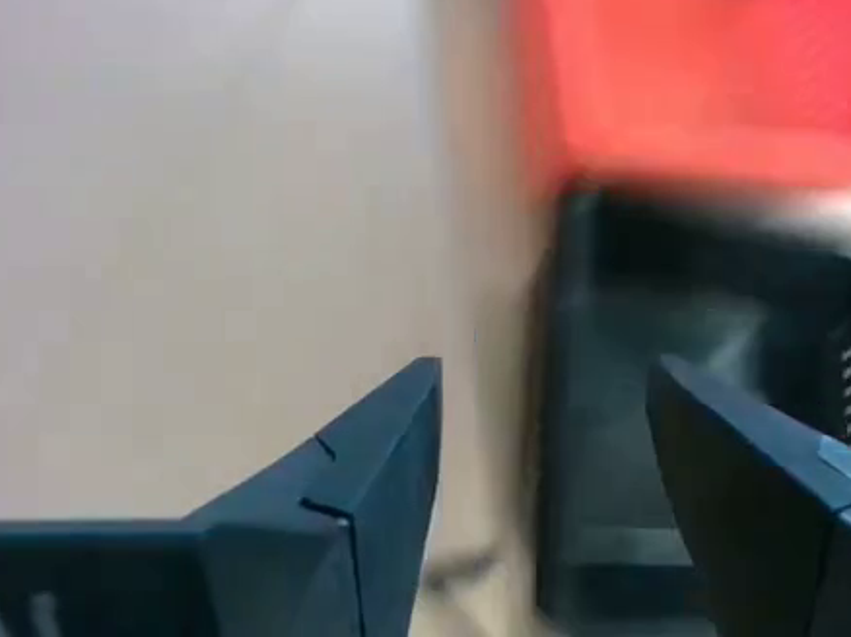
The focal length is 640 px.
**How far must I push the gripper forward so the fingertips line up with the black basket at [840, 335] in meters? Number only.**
0.297

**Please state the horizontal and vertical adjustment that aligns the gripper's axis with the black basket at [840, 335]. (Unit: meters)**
right: 0.218, down: 0.124

